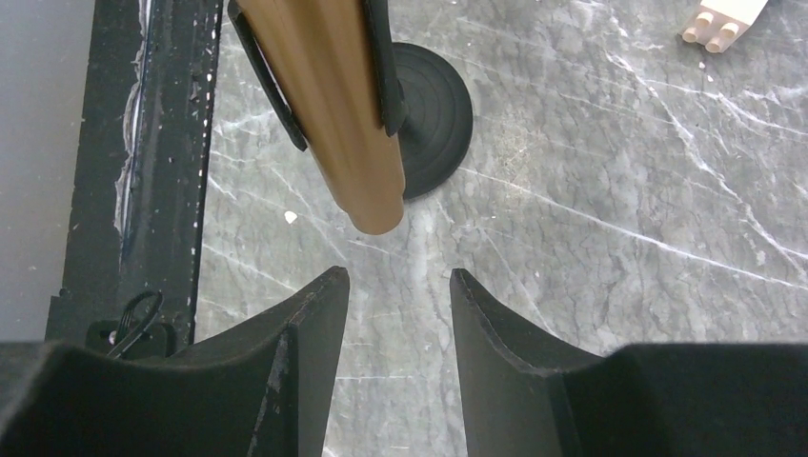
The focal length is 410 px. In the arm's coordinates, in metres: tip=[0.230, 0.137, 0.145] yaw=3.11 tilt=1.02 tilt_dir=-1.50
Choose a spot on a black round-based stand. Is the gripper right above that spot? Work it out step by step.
Black round-based stand: pixel (435, 129)
Where the gripper would land: (436, 281)
Offset right in the image ≈ 0.002 m
Offset up in the image ≈ 0.103 m
Image right, in the arm's axes = (cos(yaw), sin(yaw)) = (cos(3.11), sin(3.11)) = (-1.000, 0.032)
Image up, in the arm's axes = (-sin(yaw), cos(yaw)) = (-0.032, -1.000)
Move = offset right · image right + offset up · image up = 0.002 · (-1.000, 0.032) + 0.103 · (-0.032, -1.000) = (-0.005, -0.103) m
Goal = tip + move = (0.230, 0.137) + (-0.005, -0.103) = (0.225, 0.034) m
Length of the move = √((-0.005)² + (-0.103)²) = 0.103 m
Lined up (within 0.02 m)? 0.103 ≥ 0.02, so no
